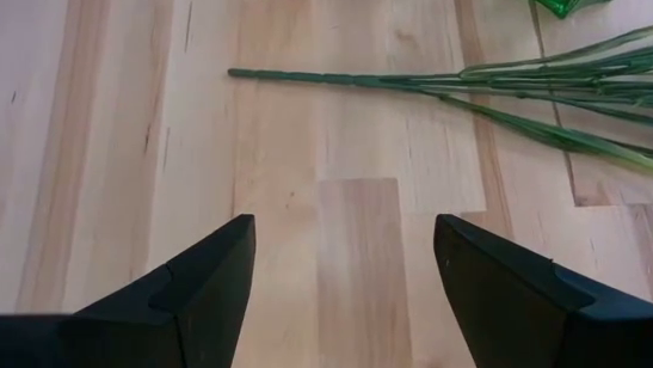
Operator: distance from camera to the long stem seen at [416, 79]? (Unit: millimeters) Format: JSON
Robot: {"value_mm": 218}
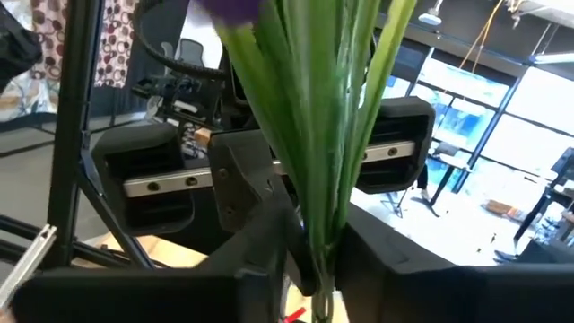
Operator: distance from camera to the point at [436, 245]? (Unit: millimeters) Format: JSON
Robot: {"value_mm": 3082}
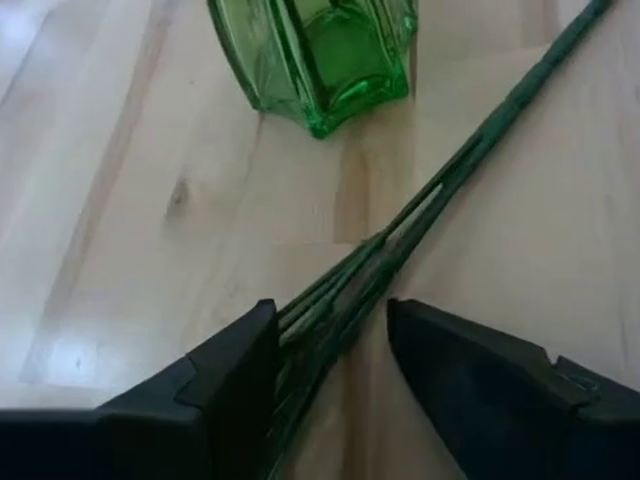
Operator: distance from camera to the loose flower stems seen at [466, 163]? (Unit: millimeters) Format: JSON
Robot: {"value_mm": 121}
